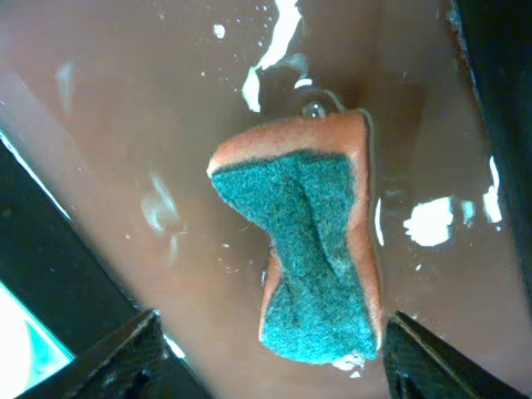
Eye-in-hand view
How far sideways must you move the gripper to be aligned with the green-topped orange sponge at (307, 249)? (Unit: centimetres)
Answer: right 1.1 centimetres
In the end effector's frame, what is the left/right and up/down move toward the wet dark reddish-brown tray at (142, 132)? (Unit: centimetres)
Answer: left 5.1 centimetres and up 3.6 centimetres
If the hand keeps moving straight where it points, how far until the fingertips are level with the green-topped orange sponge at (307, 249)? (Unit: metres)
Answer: approximately 0.021 metres
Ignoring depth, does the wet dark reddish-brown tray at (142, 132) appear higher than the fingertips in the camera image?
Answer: yes
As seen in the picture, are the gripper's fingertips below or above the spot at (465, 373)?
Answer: above
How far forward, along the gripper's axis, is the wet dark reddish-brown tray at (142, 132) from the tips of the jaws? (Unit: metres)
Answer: approximately 0.068 metres
